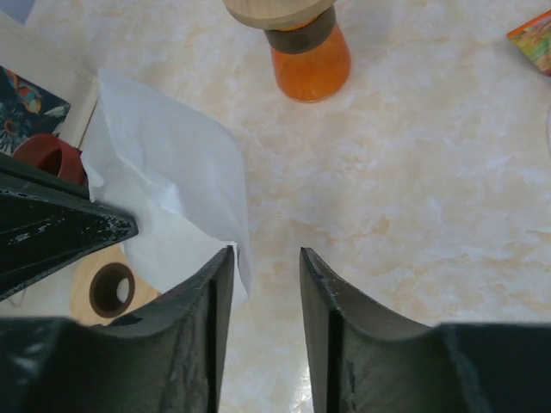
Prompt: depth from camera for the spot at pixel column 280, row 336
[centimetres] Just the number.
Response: 33.4

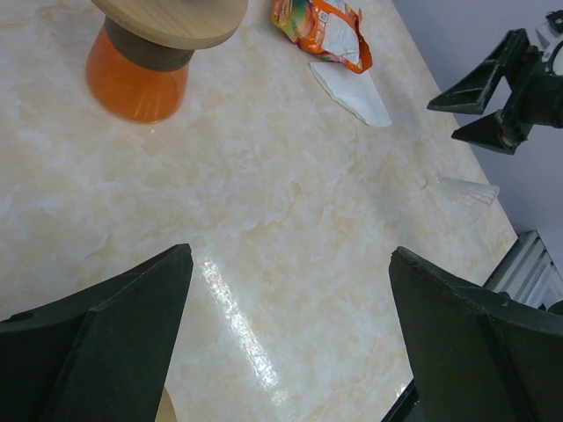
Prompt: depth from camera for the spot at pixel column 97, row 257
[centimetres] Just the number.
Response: 28.3

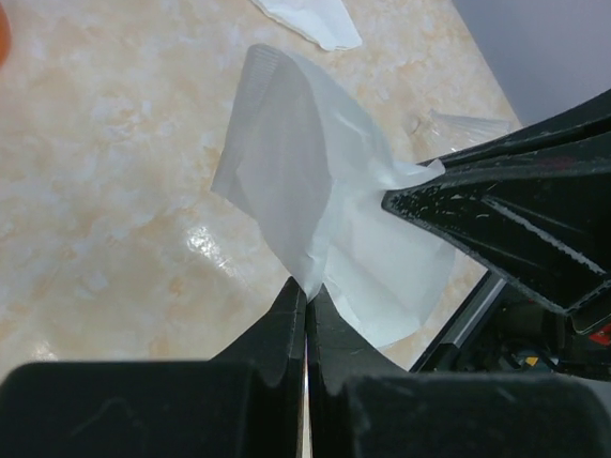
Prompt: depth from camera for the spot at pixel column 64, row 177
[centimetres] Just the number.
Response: 29.8

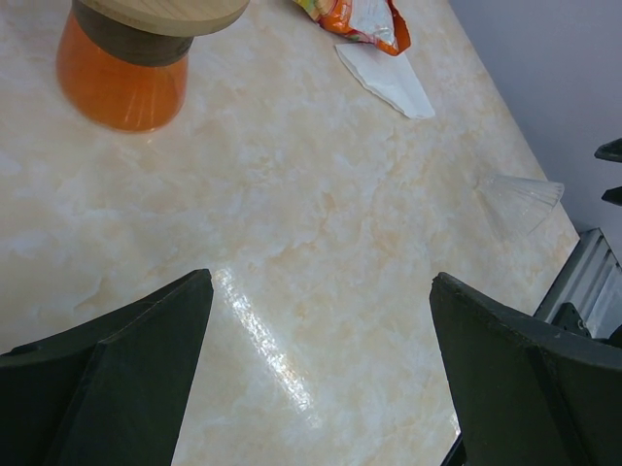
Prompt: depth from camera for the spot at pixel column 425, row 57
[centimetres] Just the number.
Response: 53.3

